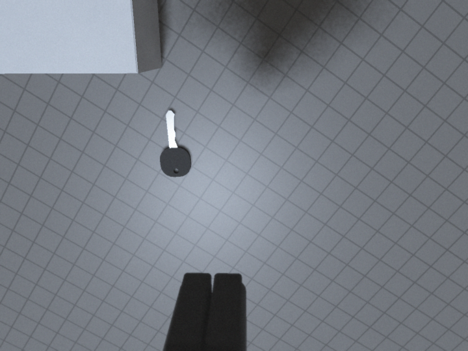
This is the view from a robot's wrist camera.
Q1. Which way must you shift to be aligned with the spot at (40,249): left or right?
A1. left

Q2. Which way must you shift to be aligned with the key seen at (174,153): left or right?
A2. left

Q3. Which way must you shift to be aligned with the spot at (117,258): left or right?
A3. left

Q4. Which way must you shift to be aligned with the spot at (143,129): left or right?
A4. left

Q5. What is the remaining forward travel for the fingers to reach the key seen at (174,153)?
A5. approximately 166mm

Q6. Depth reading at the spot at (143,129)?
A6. approximately 279mm

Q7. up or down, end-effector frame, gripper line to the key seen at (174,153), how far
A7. 8mm up

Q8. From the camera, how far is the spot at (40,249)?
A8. approximately 317mm

